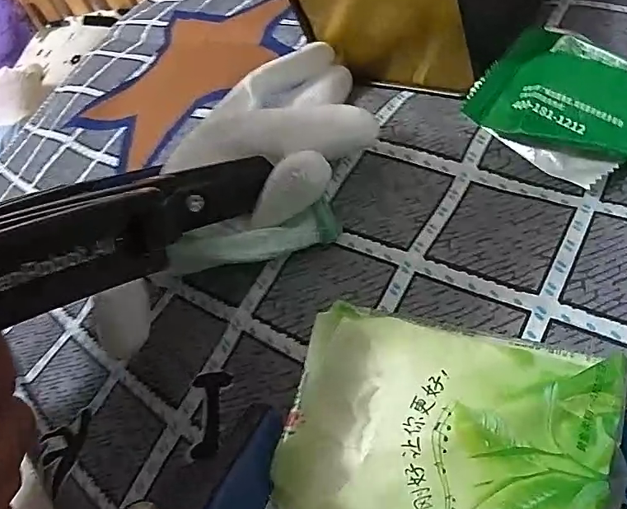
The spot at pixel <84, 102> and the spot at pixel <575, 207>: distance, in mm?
323 mm
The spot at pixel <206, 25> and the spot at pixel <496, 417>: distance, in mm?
315 mm
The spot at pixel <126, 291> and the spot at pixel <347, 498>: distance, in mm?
89 mm
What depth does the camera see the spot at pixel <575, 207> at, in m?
0.138 m
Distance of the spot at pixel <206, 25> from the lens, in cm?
31.9 cm
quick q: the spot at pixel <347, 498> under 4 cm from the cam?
no
